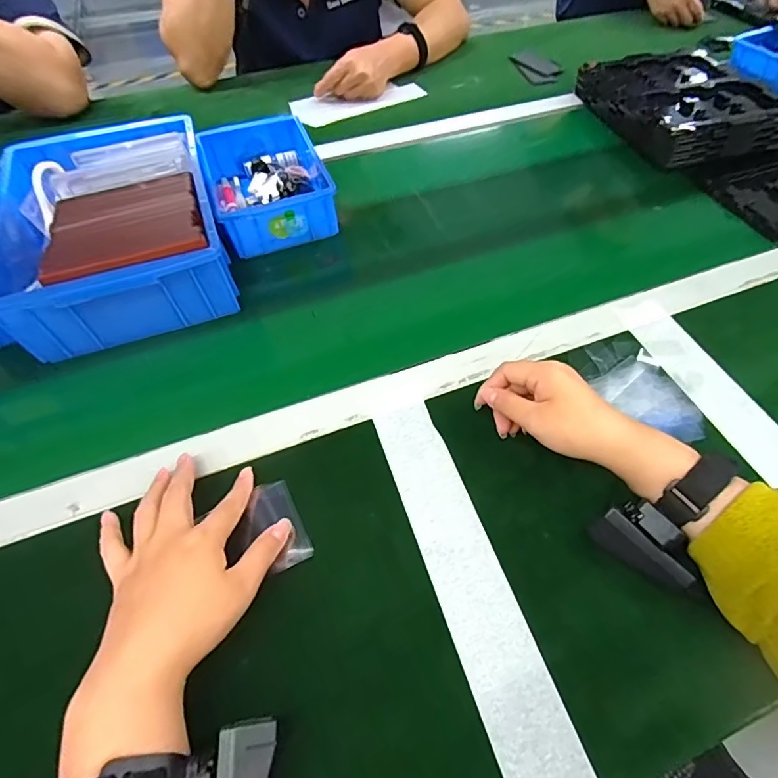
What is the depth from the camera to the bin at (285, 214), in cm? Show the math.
Edges: (254, 120), (288, 248)
True size across the view ≈ 16.7 cm
Size in the image = √((288 - 254)² + (248 - 120)²) = 132 px
Focal length ≈ 480 px
Distance from the camera = focal length · true size / size in the image = 480 · 16.7 / 132 = 60.7 cm
